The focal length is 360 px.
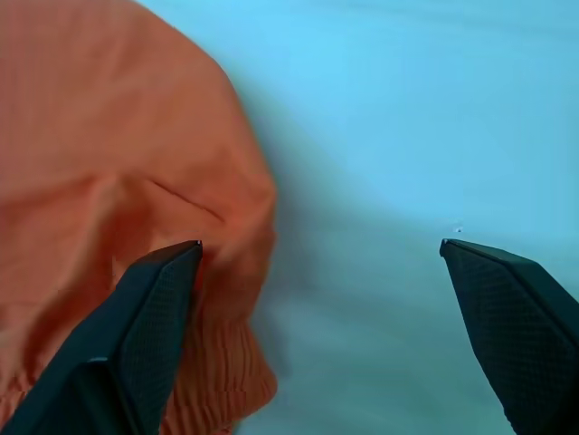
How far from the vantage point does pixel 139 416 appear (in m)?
0.061

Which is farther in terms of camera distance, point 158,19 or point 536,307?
point 158,19

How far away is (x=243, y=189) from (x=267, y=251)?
0.021m

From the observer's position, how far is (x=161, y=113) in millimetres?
127

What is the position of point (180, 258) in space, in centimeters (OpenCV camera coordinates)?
(-2.4, 1.0, 8.2)

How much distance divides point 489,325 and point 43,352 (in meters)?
0.114

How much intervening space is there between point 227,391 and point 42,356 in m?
0.052

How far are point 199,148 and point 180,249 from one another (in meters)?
0.046

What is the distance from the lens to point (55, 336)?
0.096 metres

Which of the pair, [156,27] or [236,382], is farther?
[156,27]

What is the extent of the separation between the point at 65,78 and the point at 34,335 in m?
0.098

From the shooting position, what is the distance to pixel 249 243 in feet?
0.330

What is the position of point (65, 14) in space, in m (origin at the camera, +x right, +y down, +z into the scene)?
(-0.090, -0.083, 0.142)

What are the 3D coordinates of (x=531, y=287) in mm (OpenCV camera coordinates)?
(48, 14, 67)

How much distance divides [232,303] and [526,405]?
0.227 ft

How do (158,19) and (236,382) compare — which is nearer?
(236,382)

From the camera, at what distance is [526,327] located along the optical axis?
2.60 inches

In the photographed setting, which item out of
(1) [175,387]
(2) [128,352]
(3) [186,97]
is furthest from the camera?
(3) [186,97]

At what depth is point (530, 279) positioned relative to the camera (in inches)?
2.71

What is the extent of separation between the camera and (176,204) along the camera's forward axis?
0.114 metres

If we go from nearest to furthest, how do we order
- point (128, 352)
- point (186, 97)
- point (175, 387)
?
point (128, 352), point (175, 387), point (186, 97)

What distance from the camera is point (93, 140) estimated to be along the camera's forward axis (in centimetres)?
12.5

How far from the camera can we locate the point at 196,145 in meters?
0.119
